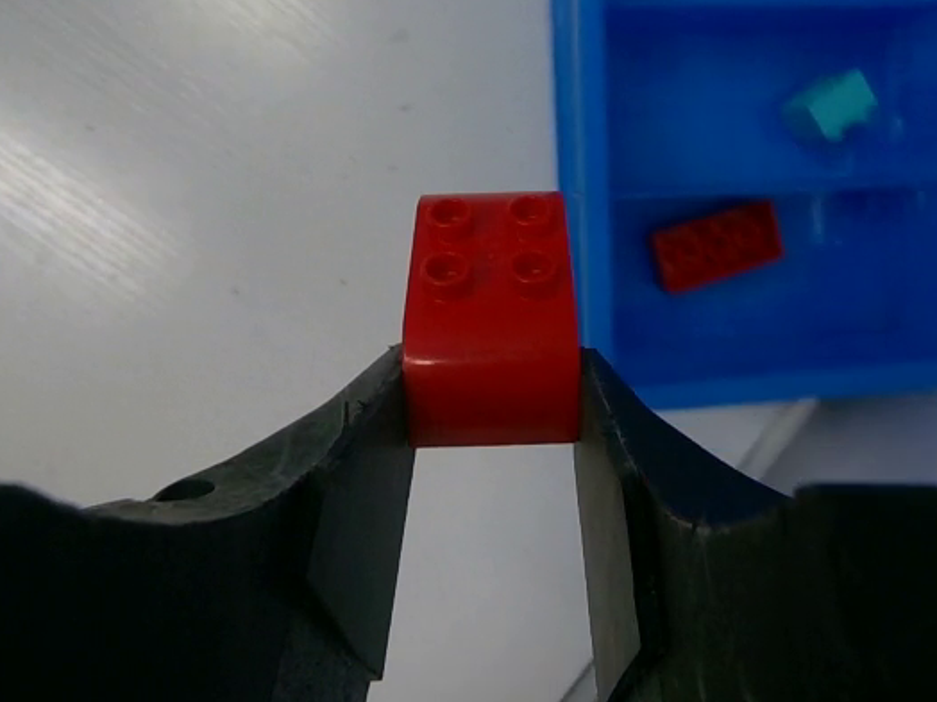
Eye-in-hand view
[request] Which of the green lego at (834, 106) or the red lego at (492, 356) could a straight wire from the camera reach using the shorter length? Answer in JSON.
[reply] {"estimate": "the red lego"}
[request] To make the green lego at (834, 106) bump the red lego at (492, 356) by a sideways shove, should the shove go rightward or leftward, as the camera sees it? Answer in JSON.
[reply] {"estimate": "leftward"}
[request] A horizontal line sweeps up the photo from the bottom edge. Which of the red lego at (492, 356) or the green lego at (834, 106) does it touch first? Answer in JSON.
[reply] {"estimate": "the red lego"}
